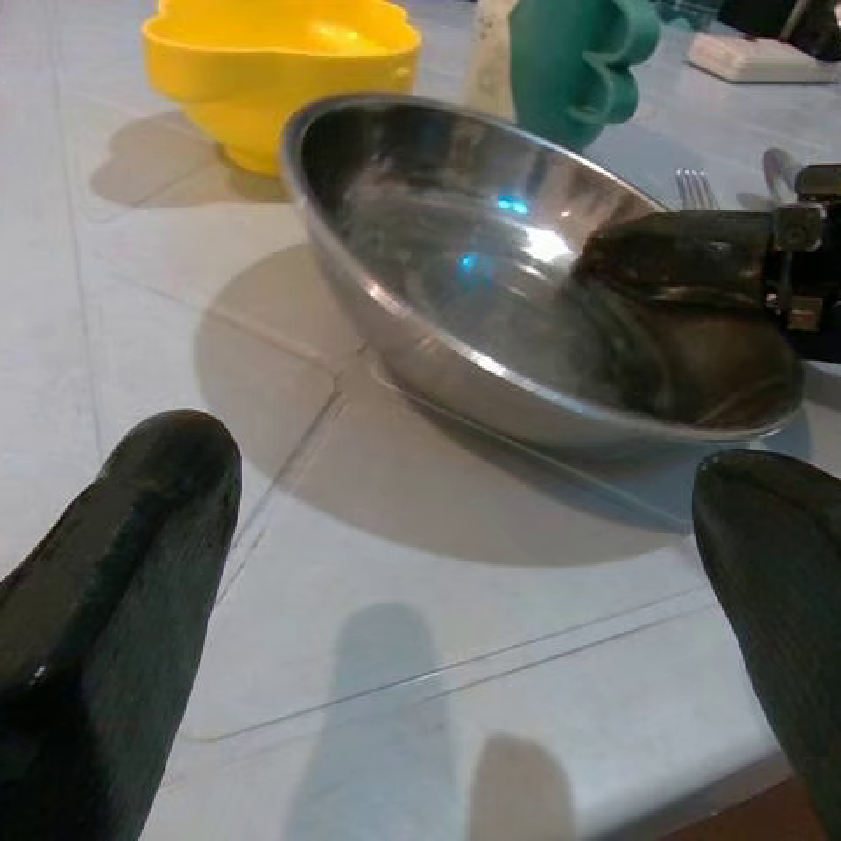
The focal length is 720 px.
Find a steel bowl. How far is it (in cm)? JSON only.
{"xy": [451, 219], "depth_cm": 26.3}
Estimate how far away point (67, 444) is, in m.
0.167
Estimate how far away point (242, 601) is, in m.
0.142
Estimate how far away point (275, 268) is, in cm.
23.8
